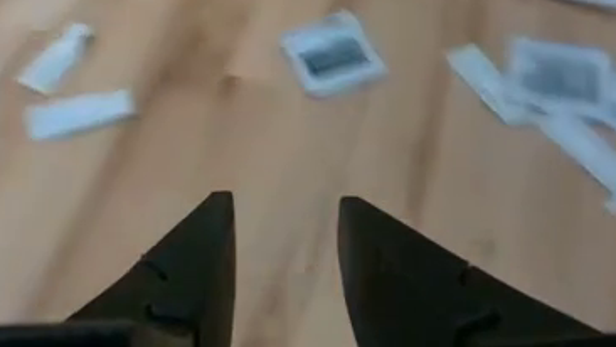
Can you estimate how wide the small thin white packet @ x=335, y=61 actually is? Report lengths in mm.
approx. 51 mm
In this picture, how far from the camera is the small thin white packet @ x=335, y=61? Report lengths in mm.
approx. 337 mm
